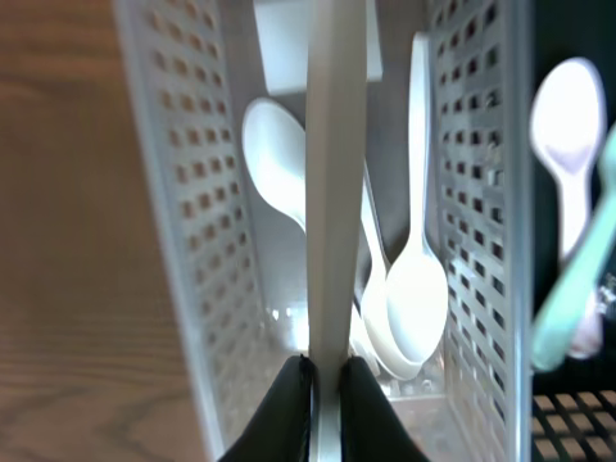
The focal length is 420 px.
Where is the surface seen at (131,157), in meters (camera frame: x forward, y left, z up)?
(0.234, 0.098, 0.041)

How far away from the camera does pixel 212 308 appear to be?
0.169 m

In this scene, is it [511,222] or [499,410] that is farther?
[499,410]

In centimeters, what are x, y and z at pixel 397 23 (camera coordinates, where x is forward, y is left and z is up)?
(20.5, -4.4, 10.3)

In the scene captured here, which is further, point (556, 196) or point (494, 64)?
point (556, 196)

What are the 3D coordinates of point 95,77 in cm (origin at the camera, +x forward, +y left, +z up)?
(22.6, 11.4, 8.2)

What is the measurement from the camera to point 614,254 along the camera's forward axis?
0.216 metres

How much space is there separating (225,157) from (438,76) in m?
0.112

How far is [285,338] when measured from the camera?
0.249 metres

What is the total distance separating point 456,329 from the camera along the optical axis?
0.220 m

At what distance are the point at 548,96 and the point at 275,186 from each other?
0.464ft

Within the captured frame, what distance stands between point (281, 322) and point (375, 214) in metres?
0.084

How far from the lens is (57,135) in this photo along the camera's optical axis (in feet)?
0.770

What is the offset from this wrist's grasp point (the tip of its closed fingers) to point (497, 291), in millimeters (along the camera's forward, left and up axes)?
(58, -69, 11)

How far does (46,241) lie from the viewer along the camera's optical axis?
25.0cm

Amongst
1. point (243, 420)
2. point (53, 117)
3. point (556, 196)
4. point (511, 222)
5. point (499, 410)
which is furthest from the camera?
point (53, 117)

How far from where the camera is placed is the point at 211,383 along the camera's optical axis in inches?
6.23

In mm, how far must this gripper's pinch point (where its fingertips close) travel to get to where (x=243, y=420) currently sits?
111

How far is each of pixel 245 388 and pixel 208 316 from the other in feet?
0.177

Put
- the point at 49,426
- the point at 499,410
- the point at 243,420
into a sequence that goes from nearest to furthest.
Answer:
the point at 499,410, the point at 243,420, the point at 49,426

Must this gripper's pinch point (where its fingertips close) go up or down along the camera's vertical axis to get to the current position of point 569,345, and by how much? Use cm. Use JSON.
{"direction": "down", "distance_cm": 2.8}

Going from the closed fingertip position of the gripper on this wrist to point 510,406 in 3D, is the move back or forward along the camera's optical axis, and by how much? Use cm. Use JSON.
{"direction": "forward", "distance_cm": 5.7}

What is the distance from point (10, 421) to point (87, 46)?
24.8cm

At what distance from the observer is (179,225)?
15.1 centimetres

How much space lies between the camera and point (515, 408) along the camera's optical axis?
0.149m

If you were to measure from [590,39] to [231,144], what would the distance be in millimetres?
184

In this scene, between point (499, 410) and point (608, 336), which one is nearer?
point (499, 410)
